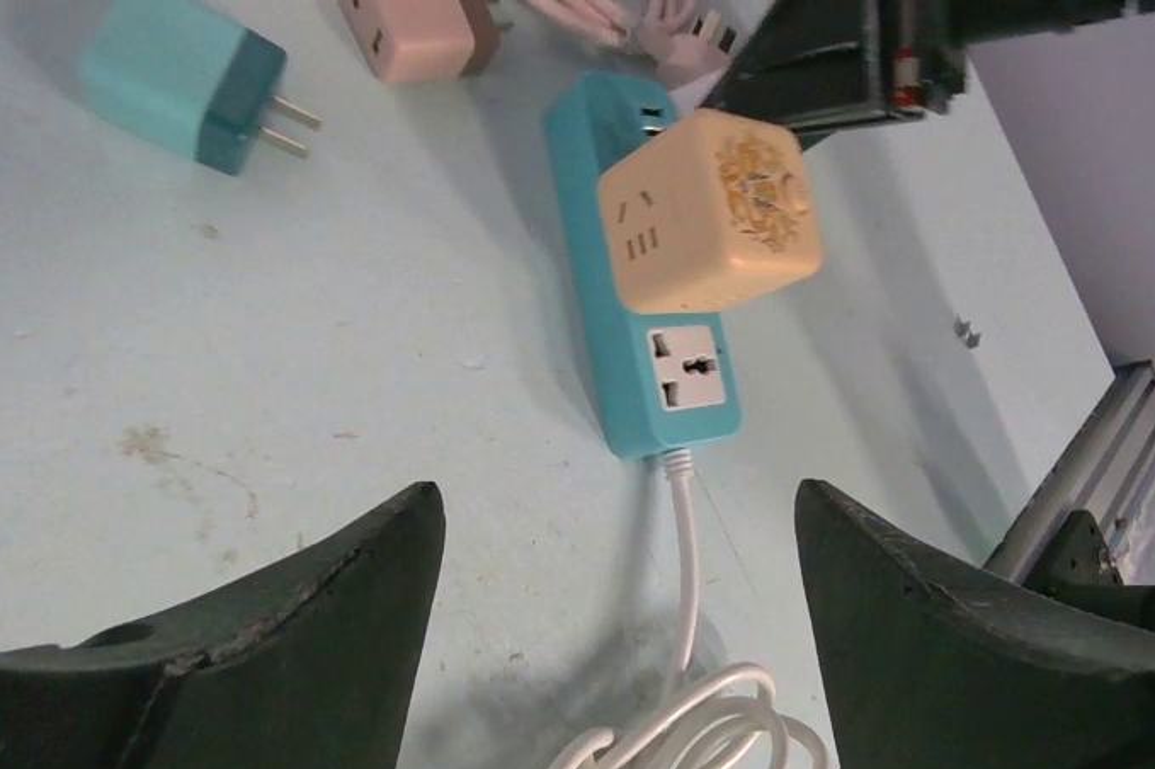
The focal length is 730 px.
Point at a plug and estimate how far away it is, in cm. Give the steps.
Pixel: (427, 38)
Opposite edges: (358, 41), (499, 41)
Apparent span = 499 - 358 = 141 px
Actual span ≈ 5.2 cm
Distance = focal length * actual span / apparent span = 730 * 5.2 / 141 = 26.9 cm
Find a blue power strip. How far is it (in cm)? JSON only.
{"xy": [603, 119], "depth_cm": 29.6}
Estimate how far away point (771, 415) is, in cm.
36.1
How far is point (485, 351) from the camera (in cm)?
28.0
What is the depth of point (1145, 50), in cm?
52.9
